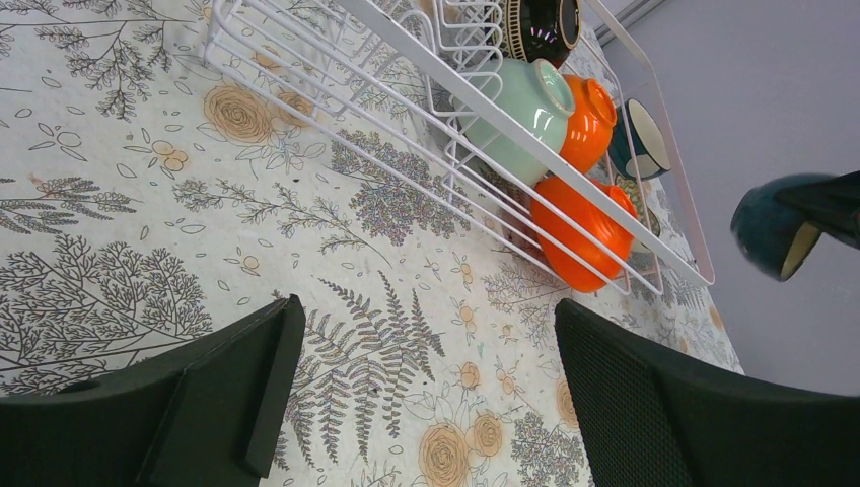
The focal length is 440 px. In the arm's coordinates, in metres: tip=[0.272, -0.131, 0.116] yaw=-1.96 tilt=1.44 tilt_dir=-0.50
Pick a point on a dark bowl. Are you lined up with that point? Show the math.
Dark bowl: pixel (539, 20)
Where the gripper would land if it went straight down: (292, 367)
Error right in the picture ~ 0.135 m
Error up in the picture ~ 0.308 m
Picture right, in the arm's axes = (cos(yaw), sin(yaw)) = (cos(-1.96), sin(-1.96)) = (-0.379, -0.925)
Picture up, in the arm's axes = (-sin(yaw), cos(yaw)) = (0.925, -0.379)
Move = error right * picture right + error up * picture up = 0.135 * (-0.379, -0.925) + 0.308 * (0.925, -0.379) = (0.234, -0.242) m
Target = tip + move = (0.272, -0.131) + (0.234, -0.242) = (0.506, -0.373) m
Distance to move = sqrt(0.234**2 + (-0.242)**2) = 0.337 m
Lined up (within 0.02 m)? 0.337 >= 0.02, so no
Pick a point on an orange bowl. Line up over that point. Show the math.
Orange bowl: pixel (598, 259)
Where the gripper would land if it went straight down: (292, 367)
Error right in the picture ~ 0.226 m
Error up in the picture ~ 0.115 m
Picture right, in the arm's axes = (cos(yaw), sin(yaw)) = (cos(-1.96), sin(-1.96)) = (-0.379, -0.925)
Picture up, in the arm's axes = (-sin(yaw), cos(yaw)) = (0.925, -0.379)
Move = error right * picture right + error up * picture up = 0.226 * (-0.379, -0.925) + 0.115 * (0.925, -0.379) = (0.021, -0.253) m
Target = tip + move = (0.272, -0.131) + (0.021, -0.253) = (0.293, -0.384) m
Distance to move = sqrt(0.021**2 + (-0.253)**2) = 0.254 m
Lined up before the move (within 0.02 m)? 0.254 >= 0.02, so no
